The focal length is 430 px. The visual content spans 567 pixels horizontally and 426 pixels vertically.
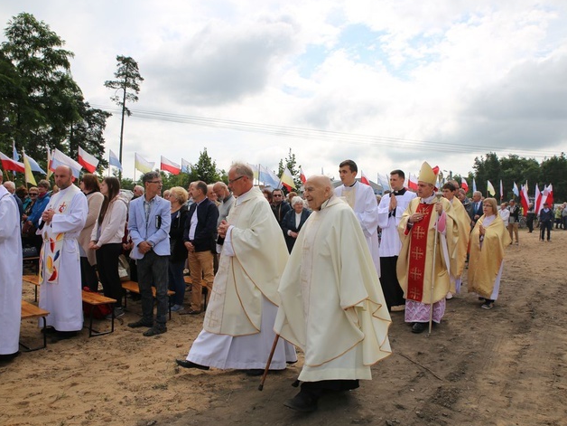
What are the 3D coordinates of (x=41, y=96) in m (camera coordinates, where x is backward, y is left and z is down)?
(-29.25, 16.02, -7.73)

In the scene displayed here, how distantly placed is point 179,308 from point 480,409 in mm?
5397

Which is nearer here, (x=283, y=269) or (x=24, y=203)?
(x=283, y=269)

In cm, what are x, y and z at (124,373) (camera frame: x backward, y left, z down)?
(-482, 176, 178)

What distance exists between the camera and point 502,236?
7932 millimetres

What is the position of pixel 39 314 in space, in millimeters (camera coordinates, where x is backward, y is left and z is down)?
(-5539, 3078, 1278)

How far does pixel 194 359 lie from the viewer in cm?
458

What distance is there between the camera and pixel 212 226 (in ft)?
23.6

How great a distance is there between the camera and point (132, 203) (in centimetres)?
652

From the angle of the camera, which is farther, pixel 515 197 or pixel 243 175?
pixel 515 197

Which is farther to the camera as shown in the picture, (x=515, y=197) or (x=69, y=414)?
(x=515, y=197)

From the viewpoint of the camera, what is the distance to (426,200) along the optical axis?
663 centimetres

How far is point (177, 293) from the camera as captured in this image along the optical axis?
785cm

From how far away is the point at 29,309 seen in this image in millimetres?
5779

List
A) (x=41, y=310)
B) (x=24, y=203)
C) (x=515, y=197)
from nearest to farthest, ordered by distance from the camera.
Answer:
(x=41, y=310), (x=24, y=203), (x=515, y=197)

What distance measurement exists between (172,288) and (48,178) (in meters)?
7.48

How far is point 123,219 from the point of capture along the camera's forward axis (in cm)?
686

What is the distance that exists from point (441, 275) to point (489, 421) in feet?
9.58

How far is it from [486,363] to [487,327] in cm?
168

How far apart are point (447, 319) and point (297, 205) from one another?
3.51 m

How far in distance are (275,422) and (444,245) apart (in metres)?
4.04

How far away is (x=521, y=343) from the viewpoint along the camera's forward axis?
5.76 meters

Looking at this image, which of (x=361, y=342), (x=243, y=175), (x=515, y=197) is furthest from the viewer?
(x=515, y=197)
